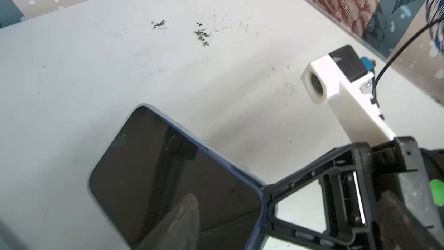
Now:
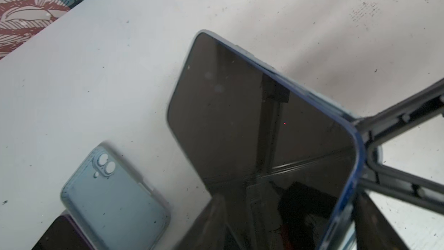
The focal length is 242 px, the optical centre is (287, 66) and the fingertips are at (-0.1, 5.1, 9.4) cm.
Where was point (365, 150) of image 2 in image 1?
[267, 207]
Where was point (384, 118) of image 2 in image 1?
[280, 185]
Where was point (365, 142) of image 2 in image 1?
[267, 202]
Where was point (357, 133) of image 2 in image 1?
[263, 196]
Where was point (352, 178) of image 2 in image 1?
[257, 226]
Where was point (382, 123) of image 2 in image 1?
[278, 189]
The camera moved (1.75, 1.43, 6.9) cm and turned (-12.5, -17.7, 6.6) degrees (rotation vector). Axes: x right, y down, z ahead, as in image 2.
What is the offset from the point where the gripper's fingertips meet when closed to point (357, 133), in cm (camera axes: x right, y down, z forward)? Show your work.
Same point in image 1: (263, 196)
Lens distortion: small
Without the rotation = (263, 196) rotated by (12.5, 17.7, -6.6) degrees = (349, 134)
Shift in x = 349 - 357 = -8 px, too small to triangulate
Estimated depth ≈ 9.8 cm
Right of the camera = (x - centre x) * depth / focal length = (357 - 287) * 9.8 / 242 = 2.8 cm
Down from the camera = (y - centre y) * depth / focal length = (133 - 66) * 9.8 / 242 = 2.7 cm
From the fingertips = (right, down, depth) - fingertips = (2.8, 2.7, 9.8) - (-0.1, 5.1, 9.4) = (2.9, -2.4, 0.4) cm
Between the fingers? no
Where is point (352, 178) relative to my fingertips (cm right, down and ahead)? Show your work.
Same point in image 1: (257, 226)
Lens distortion: small, but non-square pixels can throw off triangulation
Estimated depth ≈ 9.3 cm
Right of the camera ≈ 2.5 cm
Down from the camera ≈ 4.0 cm
From the fingertips = (right, down, depth) - fingertips = (2.5, 4.0, 9.3) - (-0.1, 5.1, 9.4) = (2.6, -1.1, -0.1) cm
Between the fingers? maybe
